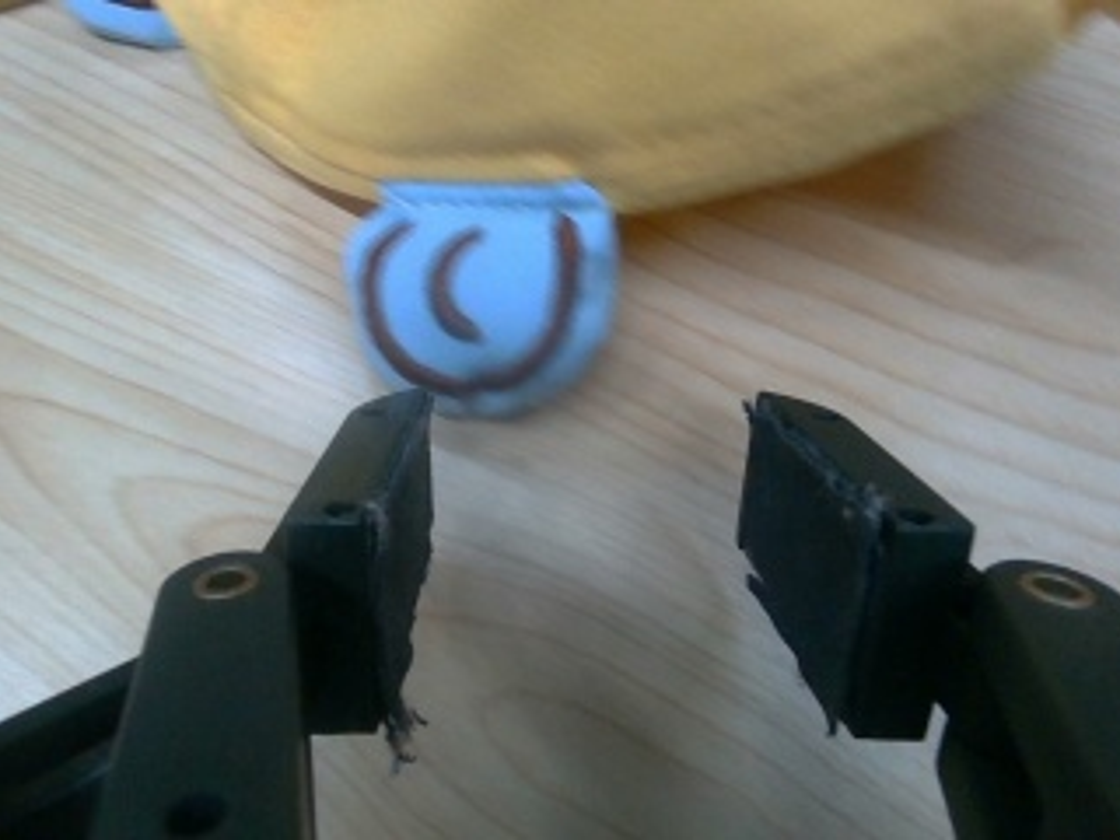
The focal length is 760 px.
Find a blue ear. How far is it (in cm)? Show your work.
Position in the image: (481, 260)
Edges: (355, 299), (614, 299)
Size in pixels = 614 - 355 = 259 px
True size ≈ 4.1 cm
Depth = focal length · true size / size in pixels = 760 · 4.1 / 259 = 12.0 cm
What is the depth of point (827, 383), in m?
0.13
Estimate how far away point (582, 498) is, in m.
0.12
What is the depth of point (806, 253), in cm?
14.7
